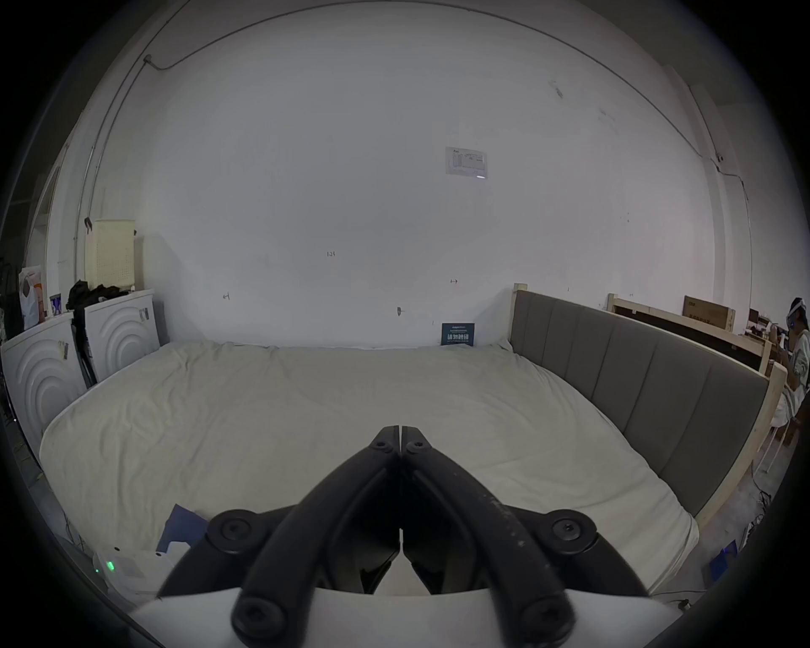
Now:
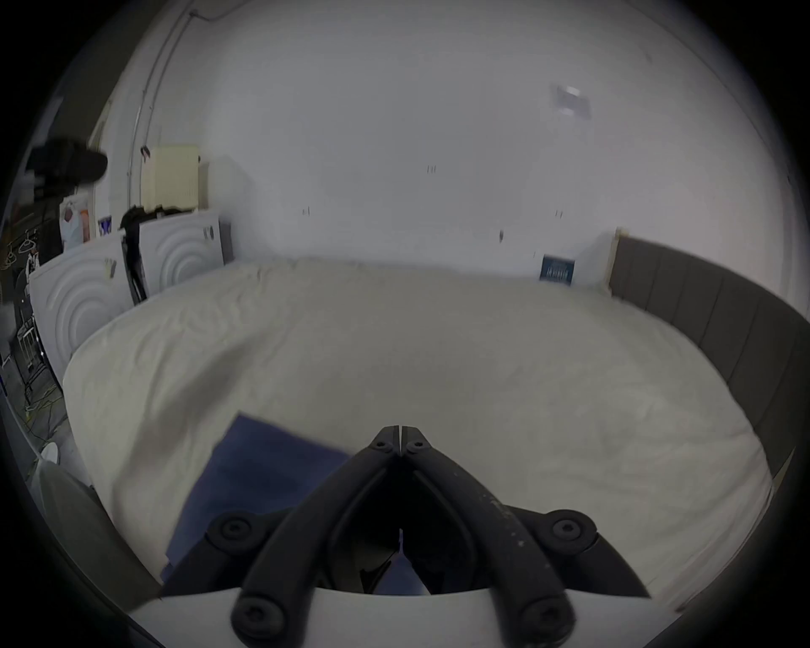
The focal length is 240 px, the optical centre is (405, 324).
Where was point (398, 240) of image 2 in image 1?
[306, 324]
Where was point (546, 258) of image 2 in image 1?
[445, 325]
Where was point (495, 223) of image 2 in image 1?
[392, 300]
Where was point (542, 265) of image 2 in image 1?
[442, 332]
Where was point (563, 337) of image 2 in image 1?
[426, 422]
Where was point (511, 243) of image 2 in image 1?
[409, 317]
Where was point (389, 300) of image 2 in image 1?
[284, 398]
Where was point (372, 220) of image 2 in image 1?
[282, 307]
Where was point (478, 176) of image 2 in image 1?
[373, 258]
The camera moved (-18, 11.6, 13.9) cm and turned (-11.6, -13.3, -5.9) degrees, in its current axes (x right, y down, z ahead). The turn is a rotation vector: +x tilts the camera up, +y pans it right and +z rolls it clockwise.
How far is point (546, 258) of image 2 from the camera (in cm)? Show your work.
In image 1: (445, 325)
Lens distortion: too large to triangulate
Depth by eye ~ 99.2 cm
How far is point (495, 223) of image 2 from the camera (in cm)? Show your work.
In image 1: (392, 300)
Lens distortion: too large to triangulate
Depth by eye ~ 97.9 cm
